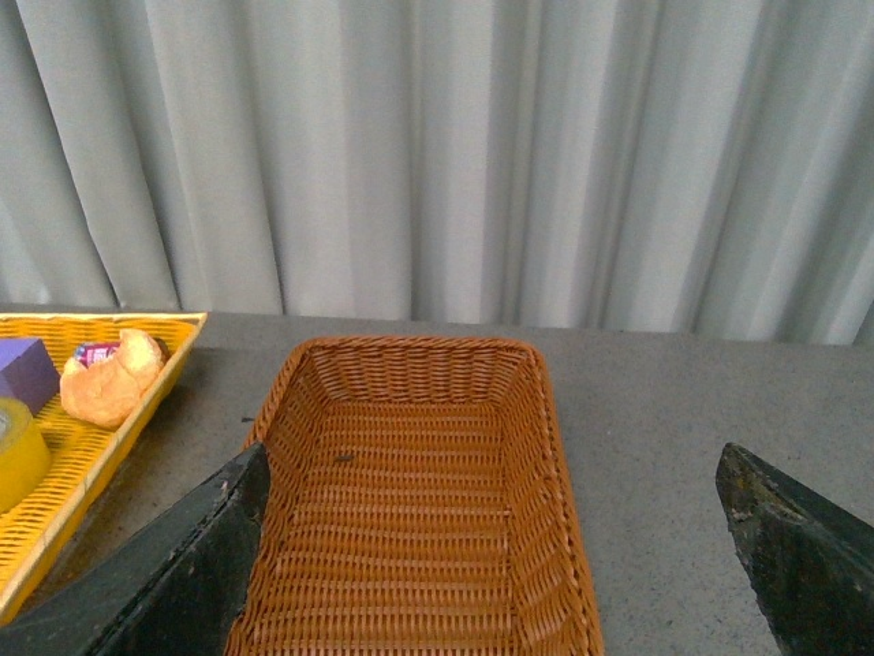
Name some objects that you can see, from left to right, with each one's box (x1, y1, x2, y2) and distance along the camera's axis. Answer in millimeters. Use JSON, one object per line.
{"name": "yellow basket", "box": [0, 313, 206, 626], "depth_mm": 489}
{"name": "yellow tape roll", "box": [0, 398, 51, 512], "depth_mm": 445}
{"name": "purple box", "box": [0, 338, 60, 415], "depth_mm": 529}
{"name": "red and purple package", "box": [74, 342, 120, 368], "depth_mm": 547}
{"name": "brown basket", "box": [225, 338, 602, 656], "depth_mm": 440}

